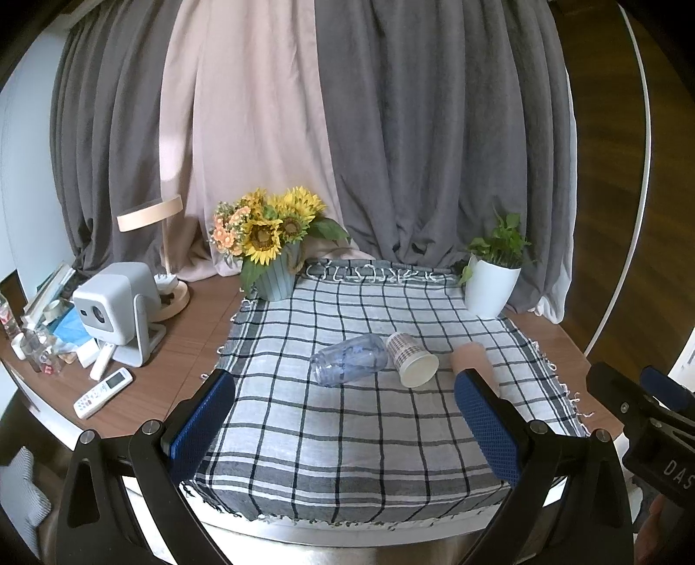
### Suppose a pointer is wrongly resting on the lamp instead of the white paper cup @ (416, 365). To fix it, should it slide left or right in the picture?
Right.

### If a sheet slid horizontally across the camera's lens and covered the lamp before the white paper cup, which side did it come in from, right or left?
Left.

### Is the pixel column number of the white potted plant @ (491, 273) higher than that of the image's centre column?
Yes.

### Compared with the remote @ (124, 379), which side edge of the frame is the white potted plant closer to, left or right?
Right.

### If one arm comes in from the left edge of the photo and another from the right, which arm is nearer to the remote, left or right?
Left.

